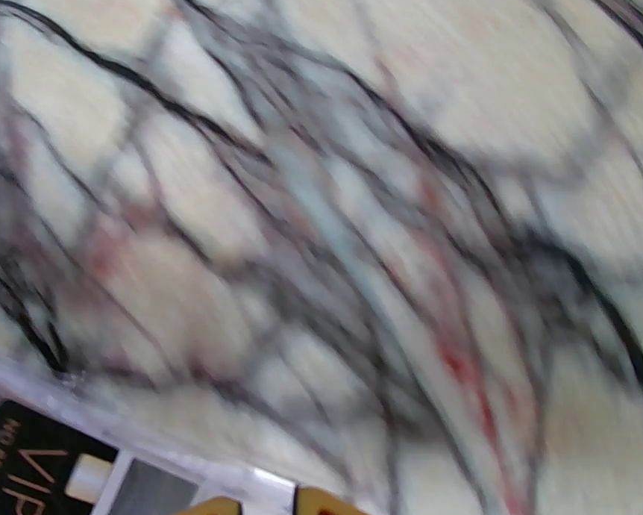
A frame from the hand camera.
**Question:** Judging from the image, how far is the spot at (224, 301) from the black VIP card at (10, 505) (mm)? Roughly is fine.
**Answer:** 109 mm

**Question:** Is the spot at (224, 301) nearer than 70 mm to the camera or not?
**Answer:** no

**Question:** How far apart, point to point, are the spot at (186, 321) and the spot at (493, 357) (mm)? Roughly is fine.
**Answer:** 88 mm

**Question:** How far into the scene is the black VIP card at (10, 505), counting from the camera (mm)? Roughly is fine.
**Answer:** 131 mm

